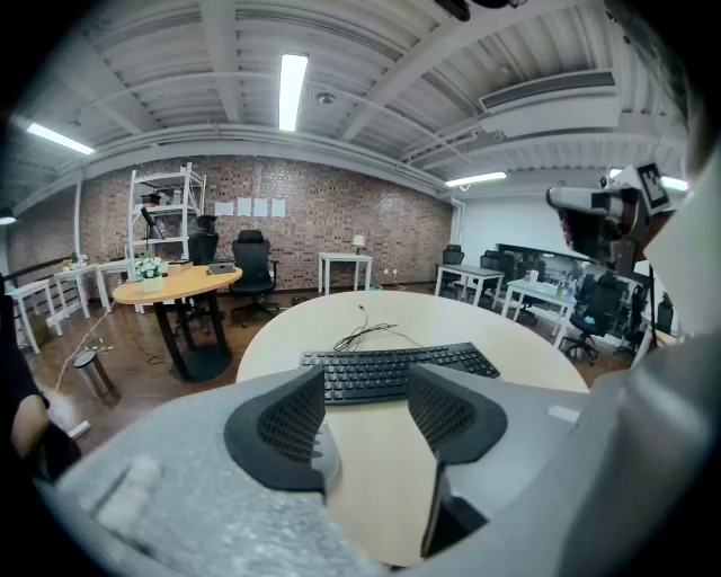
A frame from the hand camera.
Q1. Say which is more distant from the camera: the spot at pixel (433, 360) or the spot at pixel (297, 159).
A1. spot at pixel (297, 159)

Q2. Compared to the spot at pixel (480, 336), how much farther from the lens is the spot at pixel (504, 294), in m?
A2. 2.74

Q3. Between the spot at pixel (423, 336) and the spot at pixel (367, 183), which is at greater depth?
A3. spot at pixel (367, 183)

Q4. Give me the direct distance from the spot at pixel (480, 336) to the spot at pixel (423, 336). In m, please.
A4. 0.21

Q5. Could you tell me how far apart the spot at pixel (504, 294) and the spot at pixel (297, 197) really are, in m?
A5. 4.70

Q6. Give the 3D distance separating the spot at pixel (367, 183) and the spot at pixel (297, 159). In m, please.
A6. 1.36

